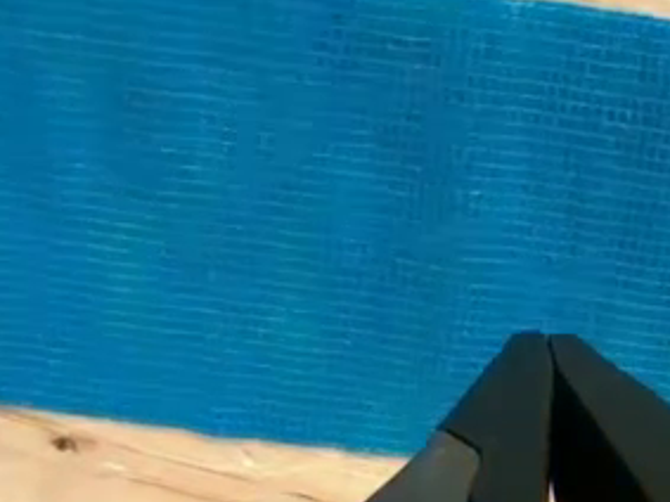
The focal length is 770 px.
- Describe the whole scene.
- A wide band of blue, mesh-textured material lies across a light wooden surface, which shows along the bottom and at the top right corner. A dark knot is visible in the wood at the lower left. Dark, angular gripper fingers reach in from the lower right.
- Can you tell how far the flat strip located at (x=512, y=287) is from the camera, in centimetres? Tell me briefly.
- The depth is 15.4 cm.
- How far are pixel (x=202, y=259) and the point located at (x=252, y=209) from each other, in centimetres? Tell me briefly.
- About 1.6 cm, straight-line.
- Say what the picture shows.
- The picture shows a blue, mesh-textured strip on pale wood, with a dark gripper at the lower right.
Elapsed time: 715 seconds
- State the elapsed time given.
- The elapsed time is 715 seconds.
